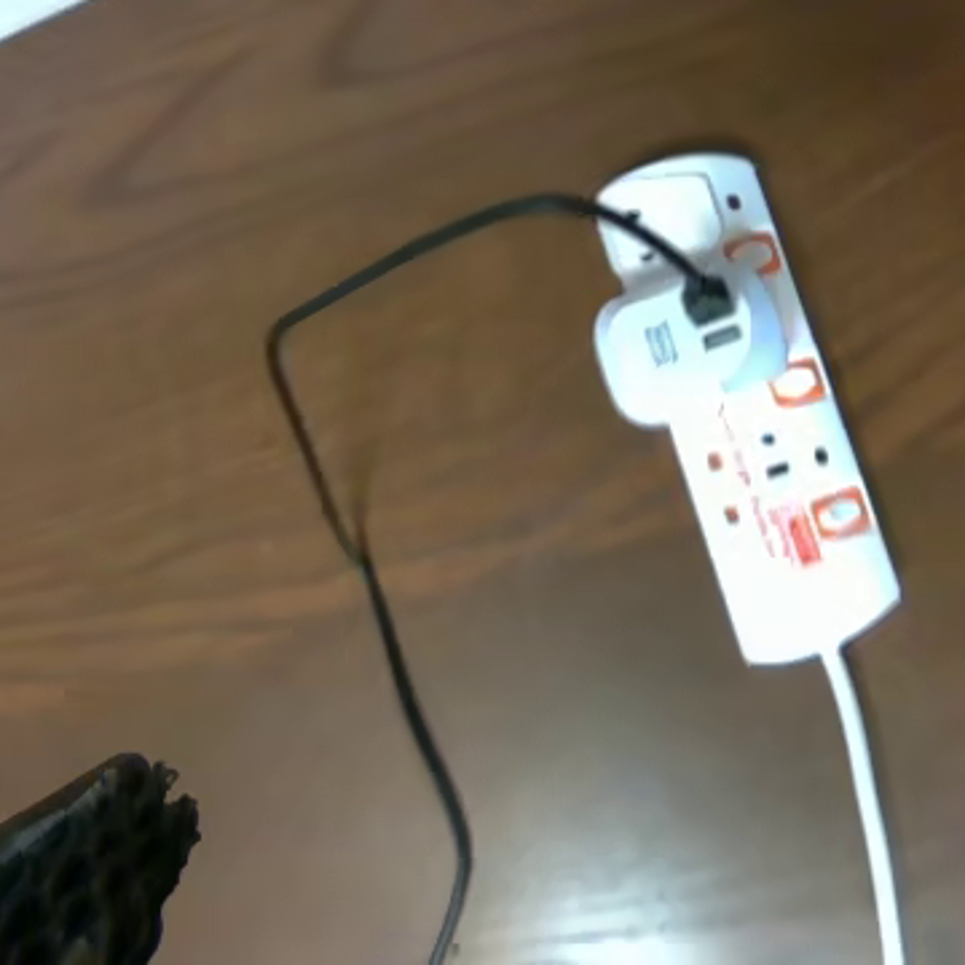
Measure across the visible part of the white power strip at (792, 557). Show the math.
Physical size: about 6.4 cm
Edge pixels: (719, 583), (876, 528)
Apparent size = sqrt((876 - 719)^2 + (583 - 528)^2) = 166 px
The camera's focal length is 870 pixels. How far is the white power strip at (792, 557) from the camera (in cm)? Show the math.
Depth = focal length * physical size / apparent size = 870 * 6.4 / 166 = 33.5 cm
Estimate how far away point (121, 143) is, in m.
0.440
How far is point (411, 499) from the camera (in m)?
0.396
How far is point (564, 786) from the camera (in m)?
0.374
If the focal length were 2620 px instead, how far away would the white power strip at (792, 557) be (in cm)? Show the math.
Depth = focal length * physical size / apparent size = 2620 * 6.4 / 166 = 101.0 cm
